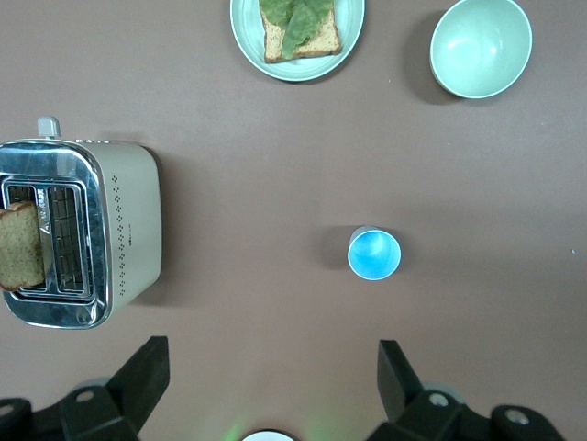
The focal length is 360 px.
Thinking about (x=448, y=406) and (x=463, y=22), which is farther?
(x=463, y=22)

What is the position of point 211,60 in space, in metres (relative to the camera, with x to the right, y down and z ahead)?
(-0.136, -0.263, 0.566)

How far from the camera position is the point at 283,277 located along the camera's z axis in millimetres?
632

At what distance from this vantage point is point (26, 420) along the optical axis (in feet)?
0.32

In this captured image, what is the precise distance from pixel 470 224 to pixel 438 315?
0.17 metres

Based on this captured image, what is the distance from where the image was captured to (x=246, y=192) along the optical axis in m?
0.61

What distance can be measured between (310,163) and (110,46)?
37.6 cm

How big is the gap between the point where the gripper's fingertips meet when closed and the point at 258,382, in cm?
56.9

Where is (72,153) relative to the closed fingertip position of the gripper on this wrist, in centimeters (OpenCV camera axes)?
(-26.5, -14.9, 26.9)

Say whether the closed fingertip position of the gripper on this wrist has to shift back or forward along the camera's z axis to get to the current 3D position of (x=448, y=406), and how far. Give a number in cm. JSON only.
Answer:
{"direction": "back", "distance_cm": 6.3}

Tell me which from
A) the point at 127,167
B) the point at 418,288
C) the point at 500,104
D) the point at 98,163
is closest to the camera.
the point at 98,163

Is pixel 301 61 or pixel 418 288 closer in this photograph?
pixel 301 61

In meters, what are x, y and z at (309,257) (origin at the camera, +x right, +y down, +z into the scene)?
(0.023, 0.058, 0.621)

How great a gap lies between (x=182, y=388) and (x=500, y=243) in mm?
642

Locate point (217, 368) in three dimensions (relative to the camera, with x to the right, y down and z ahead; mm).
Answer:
(-150, 276, 677)

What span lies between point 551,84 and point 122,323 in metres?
0.84

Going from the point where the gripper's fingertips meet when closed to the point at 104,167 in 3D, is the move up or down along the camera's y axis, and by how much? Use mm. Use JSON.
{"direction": "up", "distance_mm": 135}

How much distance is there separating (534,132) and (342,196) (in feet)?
1.04

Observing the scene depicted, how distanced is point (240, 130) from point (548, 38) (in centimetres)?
48.9

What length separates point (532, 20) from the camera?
1.722 feet

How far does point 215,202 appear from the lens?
2.010ft

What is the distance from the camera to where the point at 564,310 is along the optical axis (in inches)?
23.96

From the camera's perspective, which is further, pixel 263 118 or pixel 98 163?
pixel 263 118

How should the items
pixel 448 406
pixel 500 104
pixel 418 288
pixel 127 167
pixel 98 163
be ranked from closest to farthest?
1. pixel 448 406
2. pixel 98 163
3. pixel 127 167
4. pixel 500 104
5. pixel 418 288

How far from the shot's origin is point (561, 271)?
596 mm

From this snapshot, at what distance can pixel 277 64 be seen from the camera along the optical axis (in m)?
0.55

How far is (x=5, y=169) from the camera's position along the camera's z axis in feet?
1.44
